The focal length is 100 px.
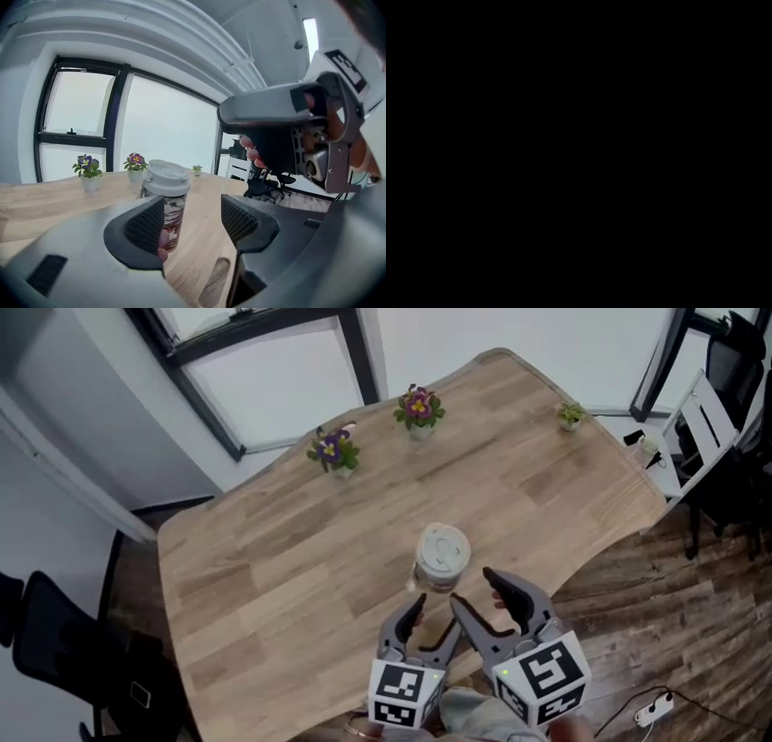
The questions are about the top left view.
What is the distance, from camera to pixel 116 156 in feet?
3.191

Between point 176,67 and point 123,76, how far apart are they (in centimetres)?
60.2

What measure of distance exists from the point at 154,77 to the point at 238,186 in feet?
4.831

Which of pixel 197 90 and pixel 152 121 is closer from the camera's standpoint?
pixel 152 121

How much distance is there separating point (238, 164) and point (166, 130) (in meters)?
1.072

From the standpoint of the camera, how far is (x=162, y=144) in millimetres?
1309

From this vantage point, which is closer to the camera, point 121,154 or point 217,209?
point 217,209

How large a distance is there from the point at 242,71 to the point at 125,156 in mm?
1850

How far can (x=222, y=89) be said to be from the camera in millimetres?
1367

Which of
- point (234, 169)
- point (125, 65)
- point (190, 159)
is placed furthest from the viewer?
point (190, 159)

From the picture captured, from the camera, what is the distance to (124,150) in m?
1.051

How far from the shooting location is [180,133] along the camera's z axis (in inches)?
56.75

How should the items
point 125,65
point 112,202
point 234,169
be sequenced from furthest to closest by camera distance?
point 234,169, point 125,65, point 112,202

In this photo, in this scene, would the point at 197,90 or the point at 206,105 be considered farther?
the point at 206,105

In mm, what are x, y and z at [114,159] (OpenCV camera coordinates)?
(-870, 73, 941)

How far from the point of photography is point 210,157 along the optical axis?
187.1 centimetres

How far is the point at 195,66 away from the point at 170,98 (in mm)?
535

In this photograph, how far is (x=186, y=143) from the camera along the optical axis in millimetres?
1524

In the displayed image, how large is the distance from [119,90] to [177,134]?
2.973ft

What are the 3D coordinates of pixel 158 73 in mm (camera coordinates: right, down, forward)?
(-421, -987, 976)

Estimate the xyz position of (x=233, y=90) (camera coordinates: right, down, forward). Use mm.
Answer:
(711, -1098, 1501)

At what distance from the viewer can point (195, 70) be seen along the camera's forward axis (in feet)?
3.379

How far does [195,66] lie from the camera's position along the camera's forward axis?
100.0cm
